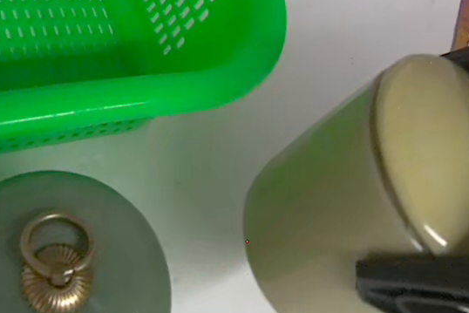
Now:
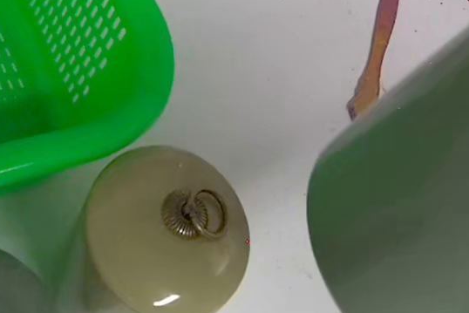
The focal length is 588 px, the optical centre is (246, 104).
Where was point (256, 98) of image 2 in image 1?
[339, 75]
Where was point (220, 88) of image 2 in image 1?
[304, 61]
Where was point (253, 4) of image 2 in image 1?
out of view
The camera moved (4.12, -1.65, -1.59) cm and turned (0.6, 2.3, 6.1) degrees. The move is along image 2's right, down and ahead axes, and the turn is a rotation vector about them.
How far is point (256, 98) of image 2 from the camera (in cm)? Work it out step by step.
Match in image 1: (339, 75)
Lens distortion: small
With the camera's turn undone = (339, 75) rotated by (-0.6, -2.3, -6.1) degrees = (312, 73)
Shift in x = 312 − 256 = 56 px
Pixels from centre = 312 − 246 = 66 px
Depth = (focal length × move right − pixels from centre × move ahead) / shift = (588 × 4.12 − 66 × (-1.59)) / 56 = (2422.56 − (-104.94)) / 56 = 2527.5 / 56 = 45.1 cm
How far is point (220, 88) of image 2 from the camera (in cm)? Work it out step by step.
Match in image 1: (304, 61)
Lens distortion: small
With the camera's turn undone = (304, 61) rotated by (-0.6, -2.3, -6.1) degrees = (276, 63)
Shift in x = 276 − 220 = 56 px
Pixels from centre = 276 − 246 = 30 px
Depth = (focal length × move right − pixels from centre × move ahead) / shift = (588 × 4.12 − 30 × (-1.59)) / 56 = (2422.56 − (-47.7)) / 56 = 2470.26 / 56 = 44.1 cm
